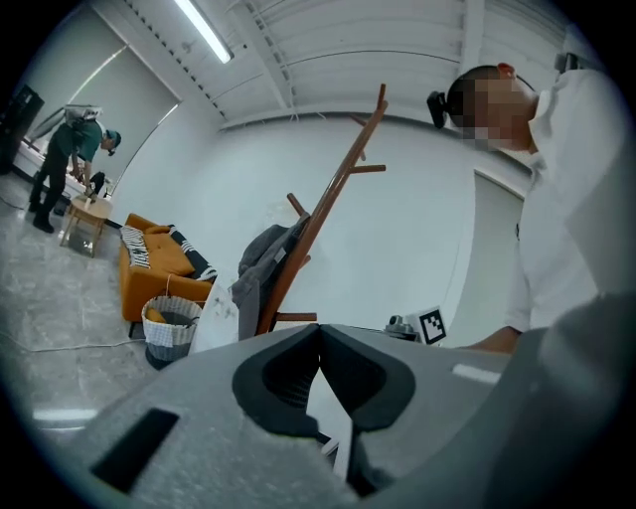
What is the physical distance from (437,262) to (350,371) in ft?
3.304

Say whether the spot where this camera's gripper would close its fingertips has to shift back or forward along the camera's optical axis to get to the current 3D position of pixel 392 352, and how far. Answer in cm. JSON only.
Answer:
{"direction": "back", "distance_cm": 5.1}

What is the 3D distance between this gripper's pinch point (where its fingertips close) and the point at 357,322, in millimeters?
804

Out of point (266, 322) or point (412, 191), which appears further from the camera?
point (412, 191)

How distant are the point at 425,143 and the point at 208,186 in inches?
107.40

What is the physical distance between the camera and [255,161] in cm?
161.3

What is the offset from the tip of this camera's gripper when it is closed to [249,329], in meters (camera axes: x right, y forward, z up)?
(-0.132, 0.131, -0.088)

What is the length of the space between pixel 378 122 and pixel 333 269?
778 mm

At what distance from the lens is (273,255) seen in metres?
0.277

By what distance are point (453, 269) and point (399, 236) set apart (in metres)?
0.407

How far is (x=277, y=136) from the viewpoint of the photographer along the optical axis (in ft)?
5.517

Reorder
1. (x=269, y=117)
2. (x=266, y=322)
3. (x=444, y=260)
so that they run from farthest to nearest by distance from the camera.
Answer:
(x=269, y=117), (x=444, y=260), (x=266, y=322)

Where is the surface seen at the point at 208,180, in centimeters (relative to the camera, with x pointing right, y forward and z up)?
(-168.4, 186.6, 109.4)

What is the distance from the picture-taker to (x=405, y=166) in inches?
40.66

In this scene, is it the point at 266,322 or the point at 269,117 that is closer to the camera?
the point at 266,322

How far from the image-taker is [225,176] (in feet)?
5.673

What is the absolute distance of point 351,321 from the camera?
0.811 metres

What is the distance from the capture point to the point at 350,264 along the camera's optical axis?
0.916 meters

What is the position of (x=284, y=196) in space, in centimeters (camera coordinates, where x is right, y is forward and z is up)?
(-29.8, 126.5, 49.2)

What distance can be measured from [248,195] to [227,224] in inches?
14.71

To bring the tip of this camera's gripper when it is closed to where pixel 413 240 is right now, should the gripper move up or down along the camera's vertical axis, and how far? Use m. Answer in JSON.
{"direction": "up", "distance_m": 0.128}

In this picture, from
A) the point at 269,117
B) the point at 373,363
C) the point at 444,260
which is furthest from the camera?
the point at 269,117

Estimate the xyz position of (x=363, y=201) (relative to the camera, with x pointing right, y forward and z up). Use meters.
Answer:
(0.324, 1.033, 0.367)

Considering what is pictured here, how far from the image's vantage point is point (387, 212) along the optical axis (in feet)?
3.148

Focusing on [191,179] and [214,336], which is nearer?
[214,336]

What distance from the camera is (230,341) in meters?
0.630

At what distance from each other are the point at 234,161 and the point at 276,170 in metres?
0.966
